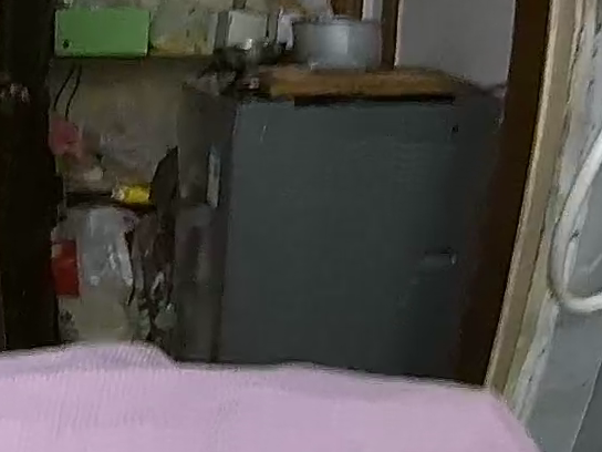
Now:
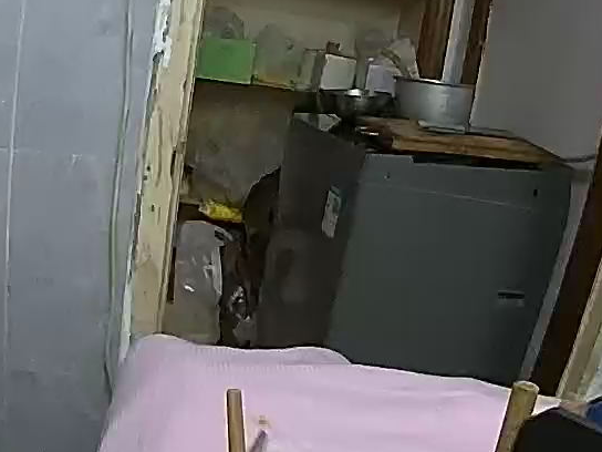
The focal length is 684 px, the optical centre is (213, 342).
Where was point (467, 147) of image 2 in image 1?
[363, 86]
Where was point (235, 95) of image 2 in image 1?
[136, 70]
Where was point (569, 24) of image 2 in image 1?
out of view
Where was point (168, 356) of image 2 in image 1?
out of view
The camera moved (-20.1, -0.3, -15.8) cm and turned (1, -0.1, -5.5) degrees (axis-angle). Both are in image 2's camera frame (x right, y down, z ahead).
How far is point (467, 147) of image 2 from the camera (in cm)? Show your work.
Same point in image 1: (363, 86)
Lens distortion: too large to triangulate
Estimated depth ≈ 120.5 cm
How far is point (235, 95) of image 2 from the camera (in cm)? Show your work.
Same point in image 1: (136, 70)
Lens distortion: too large to triangulate
Estimated depth ≈ 198.5 cm
